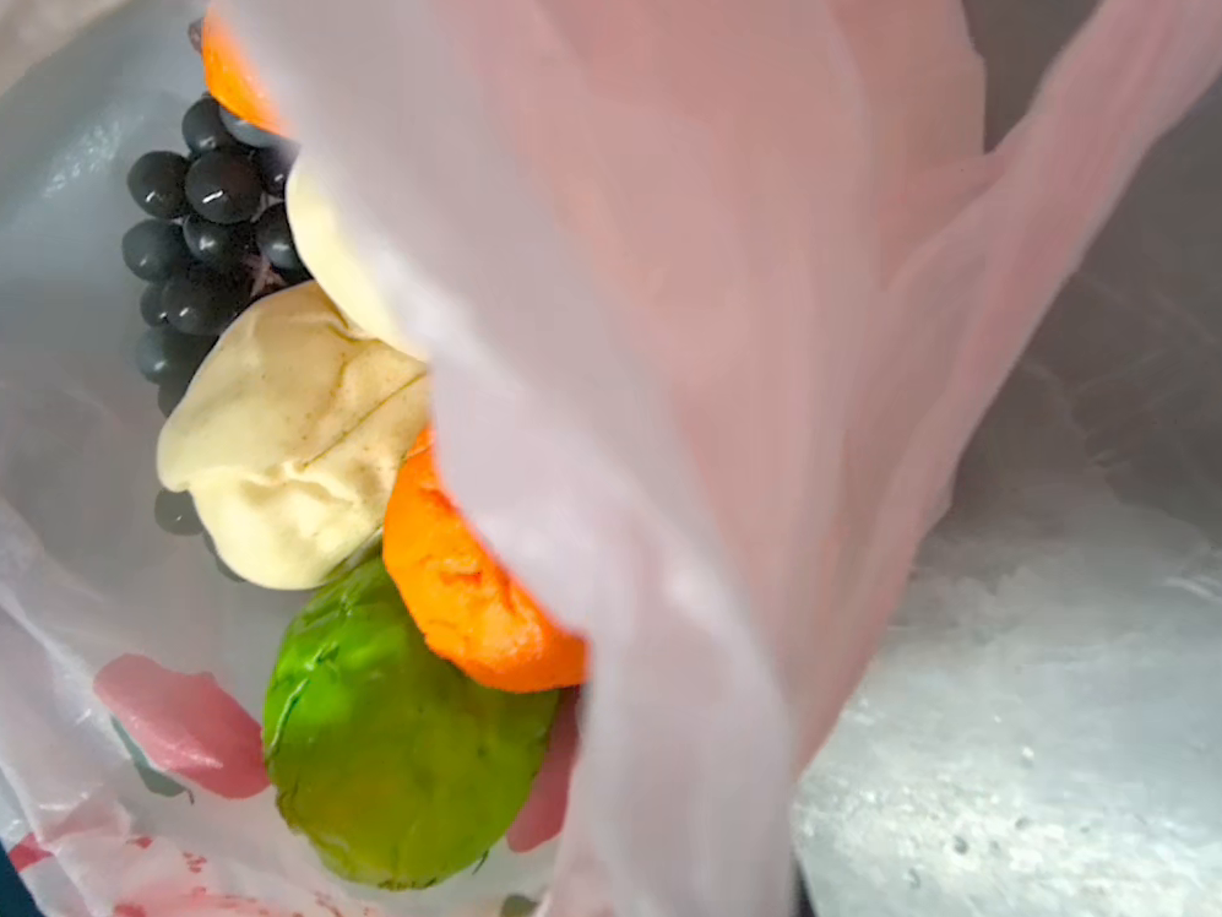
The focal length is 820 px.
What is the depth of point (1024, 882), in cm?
15.0
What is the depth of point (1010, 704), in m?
0.151
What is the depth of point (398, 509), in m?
0.174
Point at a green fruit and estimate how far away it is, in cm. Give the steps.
Pixel: (397, 750)
Edge pixels: (280, 656), (505, 829)
Apparent size = sqrt((505 - 280)**2 + (829 - 656)**2) = 284 px
Physical size ~ 6.4 cm
Distance = focal length * physical size / apparent size = 820 * 6.4 / 284 = 18.5 cm
